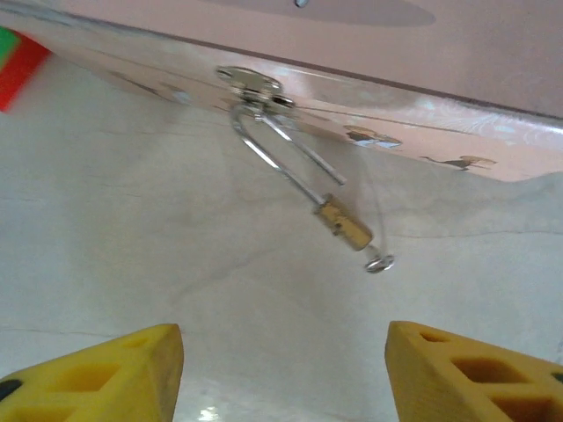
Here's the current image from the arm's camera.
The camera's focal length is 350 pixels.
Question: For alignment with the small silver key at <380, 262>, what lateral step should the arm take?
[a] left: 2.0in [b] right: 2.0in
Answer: b

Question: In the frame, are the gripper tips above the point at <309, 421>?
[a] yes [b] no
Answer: a

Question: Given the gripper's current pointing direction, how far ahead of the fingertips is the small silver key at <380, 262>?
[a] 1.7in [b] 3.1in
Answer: b

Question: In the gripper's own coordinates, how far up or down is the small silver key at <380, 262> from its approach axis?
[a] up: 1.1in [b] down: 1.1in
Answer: b

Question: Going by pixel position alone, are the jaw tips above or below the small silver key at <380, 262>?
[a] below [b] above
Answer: a

